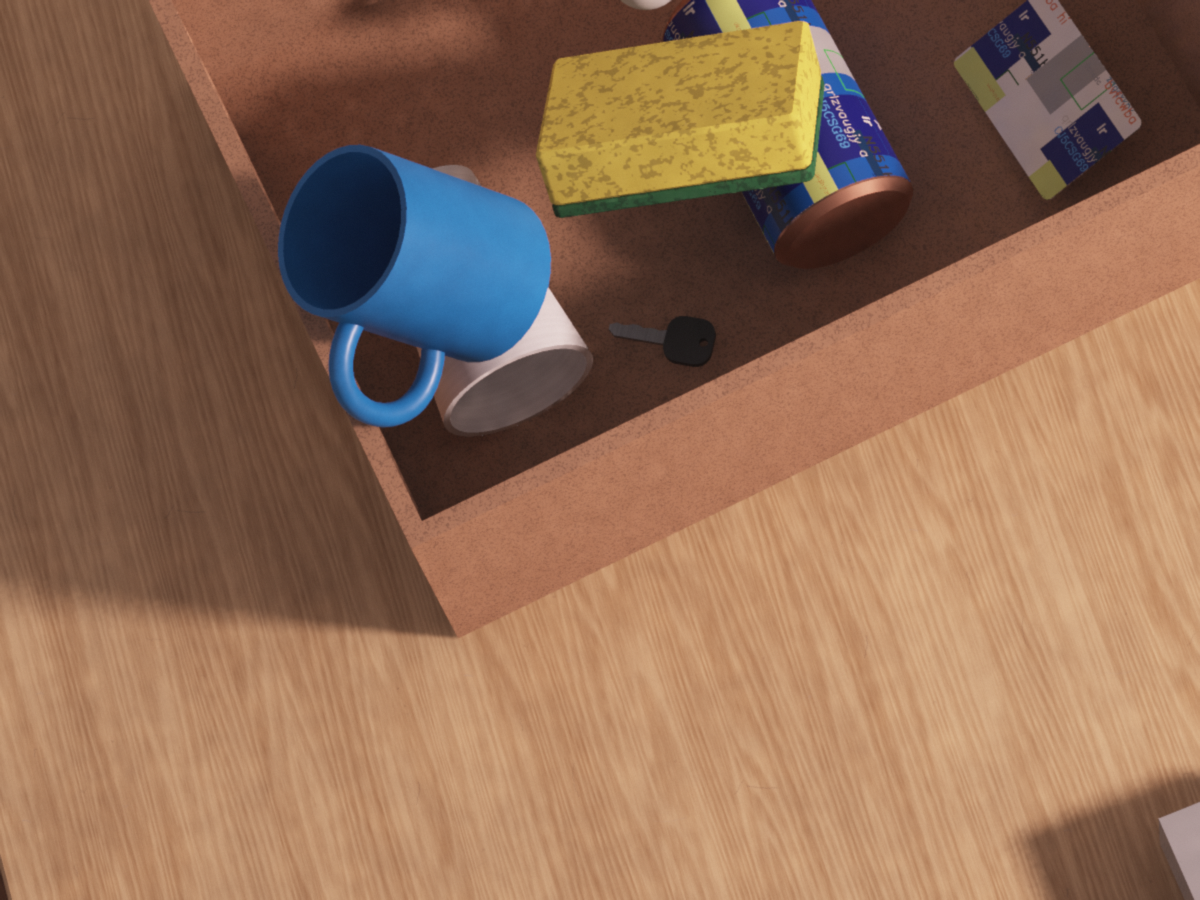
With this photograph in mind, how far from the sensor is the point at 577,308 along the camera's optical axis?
1.968 metres

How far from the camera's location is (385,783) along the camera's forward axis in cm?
190.8

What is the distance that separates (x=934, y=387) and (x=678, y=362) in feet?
0.377

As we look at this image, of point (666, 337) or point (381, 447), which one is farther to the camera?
point (666, 337)

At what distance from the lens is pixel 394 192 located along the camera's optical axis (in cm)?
185.6

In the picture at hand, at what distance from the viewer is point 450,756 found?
1.908 meters

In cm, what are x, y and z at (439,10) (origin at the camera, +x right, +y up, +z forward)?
(-7.2, 19.8, 202.7)

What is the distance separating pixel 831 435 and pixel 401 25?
0.288 meters

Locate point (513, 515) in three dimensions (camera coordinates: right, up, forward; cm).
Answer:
(-3.5, -2.7, 183.2)

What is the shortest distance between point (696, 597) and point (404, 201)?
0.240 meters

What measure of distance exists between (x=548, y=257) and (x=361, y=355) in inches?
6.08

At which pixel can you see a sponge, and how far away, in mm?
[681,120], 1863 mm

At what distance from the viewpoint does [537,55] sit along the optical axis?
2.013m

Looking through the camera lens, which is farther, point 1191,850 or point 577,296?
point 577,296

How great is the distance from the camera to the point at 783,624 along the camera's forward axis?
1.909 meters

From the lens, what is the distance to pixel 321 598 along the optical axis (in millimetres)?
1941

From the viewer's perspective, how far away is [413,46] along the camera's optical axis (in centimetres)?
202.2

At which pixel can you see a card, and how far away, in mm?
(1047, 94), 1956 mm

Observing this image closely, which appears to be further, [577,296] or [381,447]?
[577,296]
